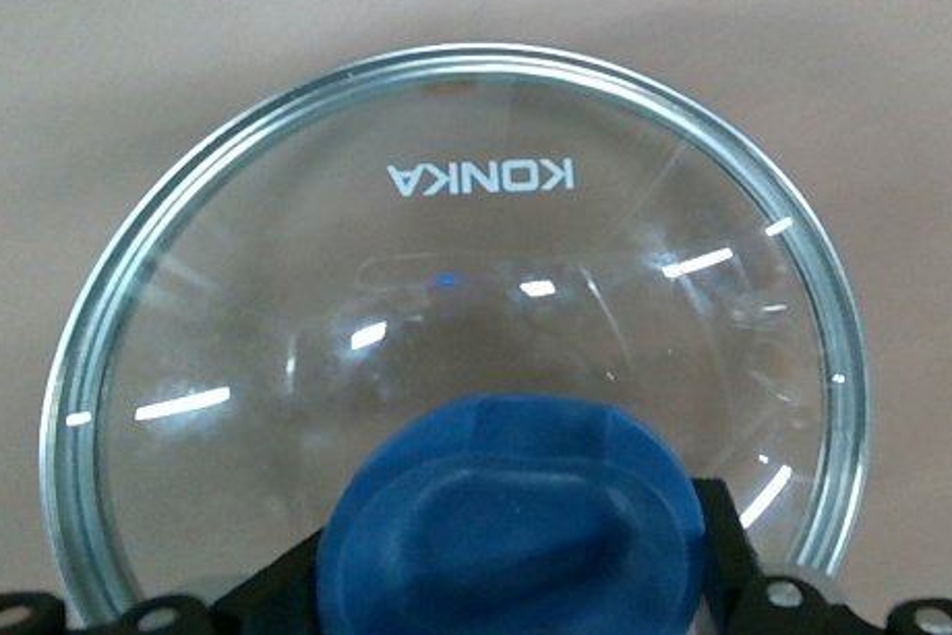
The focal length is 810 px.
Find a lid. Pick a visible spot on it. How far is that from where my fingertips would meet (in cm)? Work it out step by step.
Where the fingertips would meet: at (541, 512), depth ~ 16.4 cm
Lid: at (423, 230), depth ~ 21.1 cm
Forward = object depth - fingertip depth = 21.1 - 16.4 = 4.7 cm
Right of the fingertips ~ -3.4 cm
Down from the fingertips ~ -5.7 cm
Total distance = sqrt(forward**2 + right**2 + down**2) = sqrt(4.7**2 + (-3.4)**2 + (-5.7)**2) = 8.1 cm
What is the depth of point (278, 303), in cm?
21.0
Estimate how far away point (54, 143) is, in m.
0.203
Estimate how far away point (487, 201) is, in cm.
21.0
